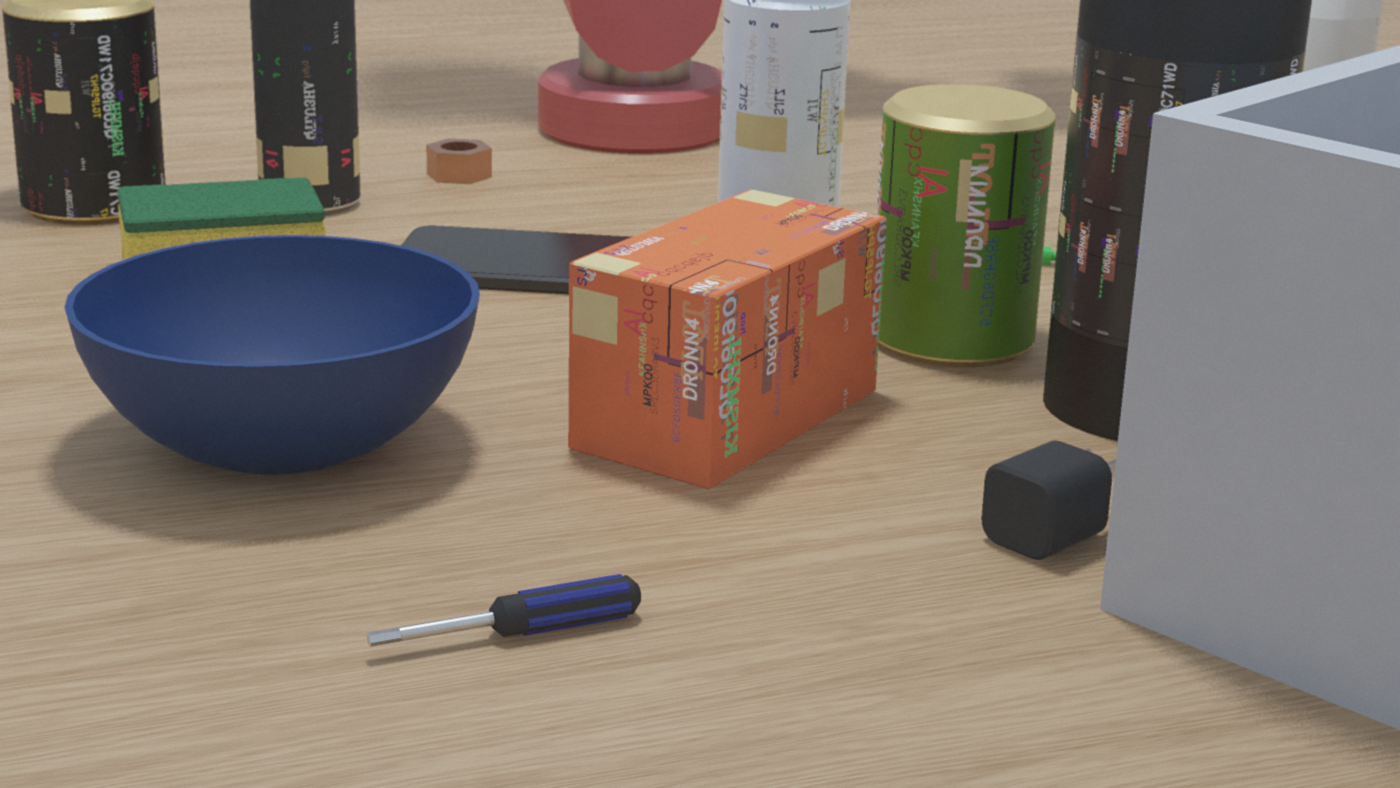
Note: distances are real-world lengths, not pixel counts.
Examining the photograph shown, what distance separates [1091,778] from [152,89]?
26.31 inches

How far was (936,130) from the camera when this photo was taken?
893 millimetres

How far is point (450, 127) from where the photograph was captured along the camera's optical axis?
50.99 inches

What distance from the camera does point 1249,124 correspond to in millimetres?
647

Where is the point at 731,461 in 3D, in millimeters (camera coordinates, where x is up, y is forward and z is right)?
(-26, 810, 12)

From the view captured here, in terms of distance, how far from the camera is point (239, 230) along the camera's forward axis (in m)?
0.985

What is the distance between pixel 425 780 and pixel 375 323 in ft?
1.013

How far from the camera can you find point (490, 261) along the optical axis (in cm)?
102.5

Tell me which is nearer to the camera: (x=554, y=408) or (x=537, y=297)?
(x=554, y=408)

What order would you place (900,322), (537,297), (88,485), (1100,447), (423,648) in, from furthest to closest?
(537,297), (900,322), (1100,447), (88,485), (423,648)

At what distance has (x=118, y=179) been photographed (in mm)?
1083

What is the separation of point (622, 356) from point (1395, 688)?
305 mm

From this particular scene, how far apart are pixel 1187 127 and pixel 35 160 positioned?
646 millimetres

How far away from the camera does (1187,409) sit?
0.674 meters

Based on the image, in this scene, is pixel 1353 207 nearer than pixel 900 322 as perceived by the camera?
Yes

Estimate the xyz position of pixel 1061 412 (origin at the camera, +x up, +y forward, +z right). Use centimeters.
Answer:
(-0.8, 87.5, 14.8)

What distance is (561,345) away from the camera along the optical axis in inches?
37.13
